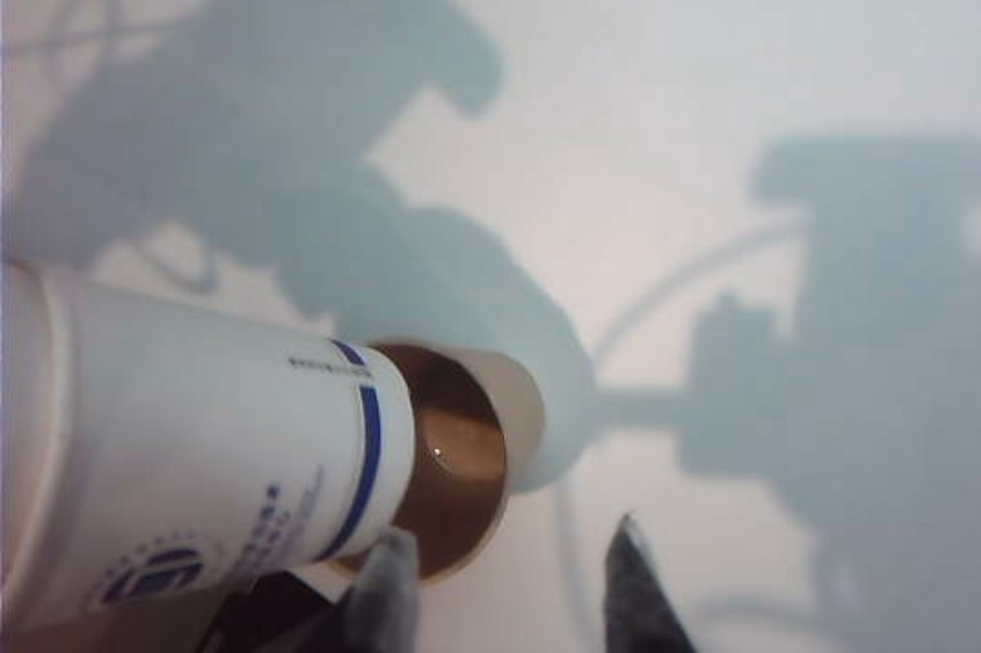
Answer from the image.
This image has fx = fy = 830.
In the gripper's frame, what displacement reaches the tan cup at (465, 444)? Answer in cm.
The TCP reaches the tan cup at (465, 444) after a tool-frame translation of 4.8 centimeters left, 17.9 centimeters down and 17.9 centimeters forward.
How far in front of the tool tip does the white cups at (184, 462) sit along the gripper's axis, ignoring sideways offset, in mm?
46 millimeters.
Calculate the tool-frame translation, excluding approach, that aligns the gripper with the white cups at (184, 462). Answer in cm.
It's 6.9 centimeters left and 4.1 centimeters down in the gripper's frame.
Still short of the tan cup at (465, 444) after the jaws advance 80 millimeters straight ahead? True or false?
true
